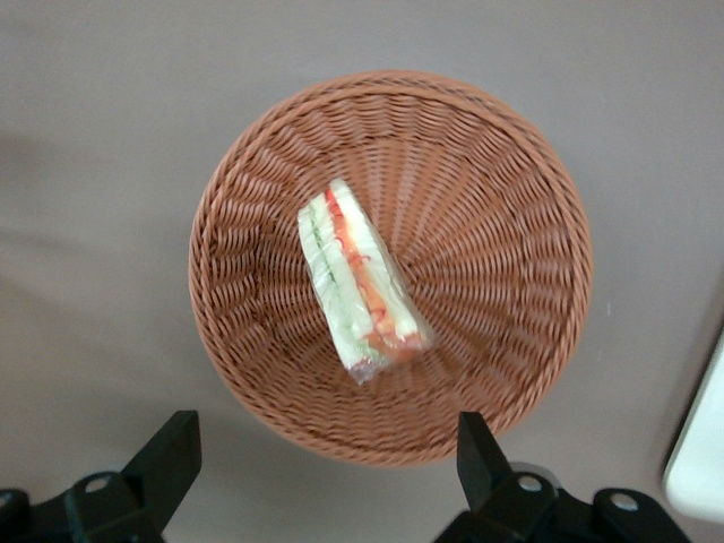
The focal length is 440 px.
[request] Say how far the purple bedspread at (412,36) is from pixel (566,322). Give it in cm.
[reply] I can't find the purple bedspread in this picture.
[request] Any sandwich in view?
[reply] Yes.
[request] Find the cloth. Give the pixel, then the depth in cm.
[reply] The camera can't see the cloth from here.
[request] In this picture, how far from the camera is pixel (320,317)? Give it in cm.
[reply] Around 36.3 cm.
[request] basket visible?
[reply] Yes.
